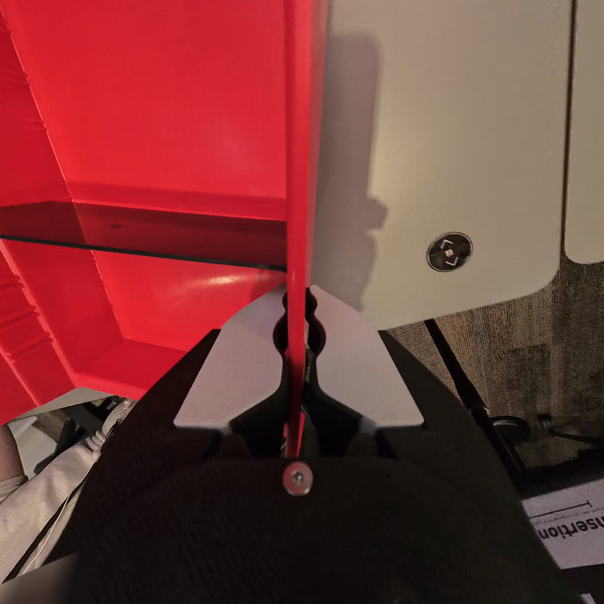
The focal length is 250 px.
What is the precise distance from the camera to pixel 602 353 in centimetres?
102.6

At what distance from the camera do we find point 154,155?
153 mm

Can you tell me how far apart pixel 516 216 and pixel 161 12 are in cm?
25.1

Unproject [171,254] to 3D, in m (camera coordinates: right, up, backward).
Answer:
(-0.058, 0.021, -0.113)

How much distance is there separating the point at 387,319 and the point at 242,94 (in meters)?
0.212

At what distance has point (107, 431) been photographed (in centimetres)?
51.9

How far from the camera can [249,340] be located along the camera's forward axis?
9.0 cm

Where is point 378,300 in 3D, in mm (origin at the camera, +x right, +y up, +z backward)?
(74, 2, -246)

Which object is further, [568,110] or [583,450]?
[583,450]

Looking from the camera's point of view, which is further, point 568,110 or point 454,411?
point 568,110

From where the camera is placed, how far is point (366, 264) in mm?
228

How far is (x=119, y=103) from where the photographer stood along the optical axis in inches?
5.67

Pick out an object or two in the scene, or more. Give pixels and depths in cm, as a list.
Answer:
- empty red bin (163,114): 14.1 cm
- dark divider (147,228): 14.2 cm
- black round disc (450,251): 21.2 cm
- printed sheet (572,529): 28.6 cm

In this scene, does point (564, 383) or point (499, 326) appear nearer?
point (499, 326)

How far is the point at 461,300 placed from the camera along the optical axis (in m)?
0.234

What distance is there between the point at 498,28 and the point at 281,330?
0.210 meters

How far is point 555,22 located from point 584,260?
189 mm

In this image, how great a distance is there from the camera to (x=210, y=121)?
13.7 centimetres
